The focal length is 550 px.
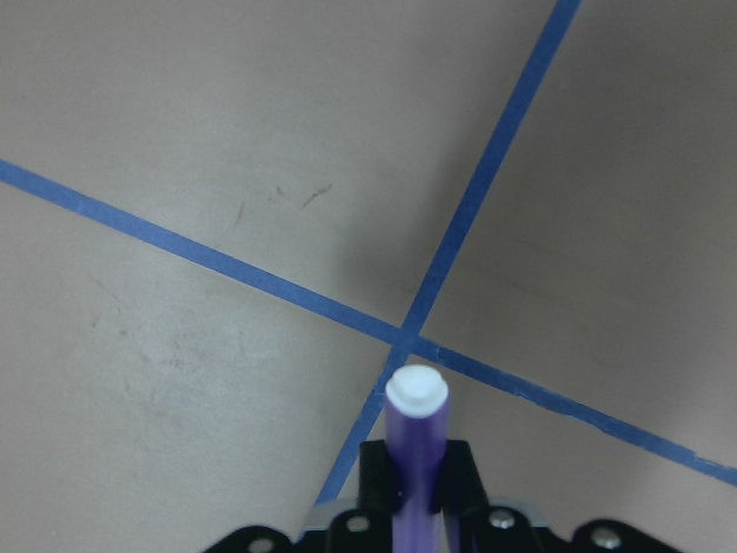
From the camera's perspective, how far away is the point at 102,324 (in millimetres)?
280

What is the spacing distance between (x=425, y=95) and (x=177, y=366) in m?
0.18

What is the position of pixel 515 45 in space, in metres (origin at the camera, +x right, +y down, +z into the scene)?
(0.067, -0.105, 0.250)

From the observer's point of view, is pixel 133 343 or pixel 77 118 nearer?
pixel 77 118

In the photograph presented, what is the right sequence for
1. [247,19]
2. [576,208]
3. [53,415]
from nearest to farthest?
1. [247,19]
2. [576,208]
3. [53,415]

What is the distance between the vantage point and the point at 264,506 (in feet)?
1.01

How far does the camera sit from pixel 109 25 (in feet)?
0.81

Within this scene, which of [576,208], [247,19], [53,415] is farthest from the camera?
[53,415]

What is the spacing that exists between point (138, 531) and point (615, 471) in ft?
0.89

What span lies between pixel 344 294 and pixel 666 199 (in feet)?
0.54

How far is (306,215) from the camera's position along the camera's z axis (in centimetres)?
26.8

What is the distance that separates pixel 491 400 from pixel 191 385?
159 mm

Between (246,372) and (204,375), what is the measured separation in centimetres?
2.2

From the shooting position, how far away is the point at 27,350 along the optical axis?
0.929ft

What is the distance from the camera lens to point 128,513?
1.009 ft

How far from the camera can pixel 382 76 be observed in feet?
0.83

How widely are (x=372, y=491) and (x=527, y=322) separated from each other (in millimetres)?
177

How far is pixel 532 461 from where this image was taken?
30.3 centimetres

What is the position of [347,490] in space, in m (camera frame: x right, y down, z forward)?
(-0.012, 0.119, 0.305)

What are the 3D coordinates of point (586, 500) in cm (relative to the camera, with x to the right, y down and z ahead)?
(12.3, 12.7, 31.0)

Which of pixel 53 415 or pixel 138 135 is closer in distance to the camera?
pixel 138 135

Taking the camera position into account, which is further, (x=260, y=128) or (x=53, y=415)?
(x=53, y=415)

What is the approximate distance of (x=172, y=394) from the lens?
290 mm
